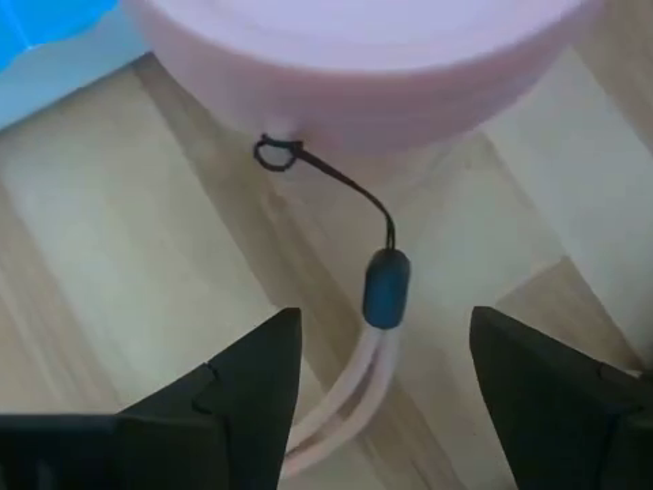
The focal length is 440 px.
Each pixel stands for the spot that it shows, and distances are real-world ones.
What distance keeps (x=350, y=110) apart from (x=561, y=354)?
0.056 metres

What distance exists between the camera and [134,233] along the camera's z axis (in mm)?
148

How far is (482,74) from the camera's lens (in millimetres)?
67

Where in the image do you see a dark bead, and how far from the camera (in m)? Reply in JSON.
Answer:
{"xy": [384, 289], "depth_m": 0.133}

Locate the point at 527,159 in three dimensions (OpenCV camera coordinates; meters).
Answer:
(0.069, -0.029, 0.149)

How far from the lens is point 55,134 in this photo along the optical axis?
15.3 centimetres

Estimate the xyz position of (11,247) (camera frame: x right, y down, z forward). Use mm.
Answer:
(-103, 1, 148)

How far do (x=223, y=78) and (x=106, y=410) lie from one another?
0.116 meters

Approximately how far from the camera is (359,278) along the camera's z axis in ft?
0.473

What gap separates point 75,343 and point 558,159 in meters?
0.171

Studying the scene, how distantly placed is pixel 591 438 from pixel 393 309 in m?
0.076

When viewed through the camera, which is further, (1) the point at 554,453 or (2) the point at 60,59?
(2) the point at 60,59

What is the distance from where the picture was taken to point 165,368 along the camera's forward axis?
14.1cm

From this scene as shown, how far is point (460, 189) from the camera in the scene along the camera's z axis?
148 mm

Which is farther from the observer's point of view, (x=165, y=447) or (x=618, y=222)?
(x=618, y=222)

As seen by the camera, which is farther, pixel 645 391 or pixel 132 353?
pixel 132 353

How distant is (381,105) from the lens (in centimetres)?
7.0

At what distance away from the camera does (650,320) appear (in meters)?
0.140
